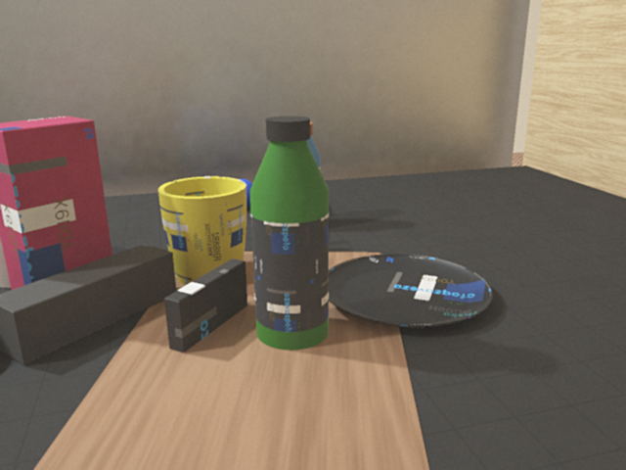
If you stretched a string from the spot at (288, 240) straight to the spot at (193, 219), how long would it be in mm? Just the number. 133
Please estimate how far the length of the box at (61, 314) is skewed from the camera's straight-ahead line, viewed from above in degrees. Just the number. 36
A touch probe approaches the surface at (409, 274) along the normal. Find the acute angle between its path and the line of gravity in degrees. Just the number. 1
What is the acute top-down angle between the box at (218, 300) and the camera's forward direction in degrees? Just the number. 27
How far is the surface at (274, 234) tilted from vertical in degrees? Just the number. 0
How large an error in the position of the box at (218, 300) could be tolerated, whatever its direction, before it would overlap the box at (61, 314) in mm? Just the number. 55
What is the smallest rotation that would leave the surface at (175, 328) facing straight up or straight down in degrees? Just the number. 90
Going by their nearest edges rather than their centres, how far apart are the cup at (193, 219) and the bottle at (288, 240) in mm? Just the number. 73
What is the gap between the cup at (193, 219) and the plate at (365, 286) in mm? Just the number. 79
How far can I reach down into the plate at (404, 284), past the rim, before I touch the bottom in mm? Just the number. 9
